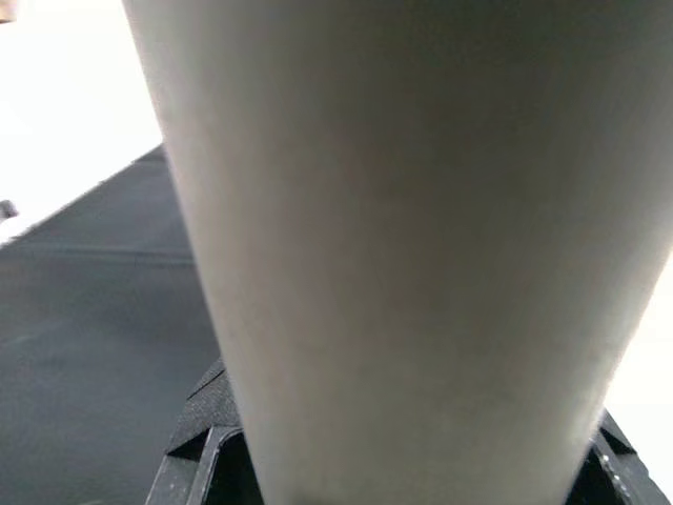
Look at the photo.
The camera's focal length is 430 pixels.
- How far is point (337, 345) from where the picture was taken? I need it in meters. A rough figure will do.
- 0.05 m.
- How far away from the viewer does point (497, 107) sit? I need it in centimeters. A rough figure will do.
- 4 cm.
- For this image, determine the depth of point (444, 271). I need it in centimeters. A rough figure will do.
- 4 cm.
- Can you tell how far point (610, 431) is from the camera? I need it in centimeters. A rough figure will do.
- 7 cm.
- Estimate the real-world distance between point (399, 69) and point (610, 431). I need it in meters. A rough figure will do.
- 0.06 m.
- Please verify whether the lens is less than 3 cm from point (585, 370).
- No.
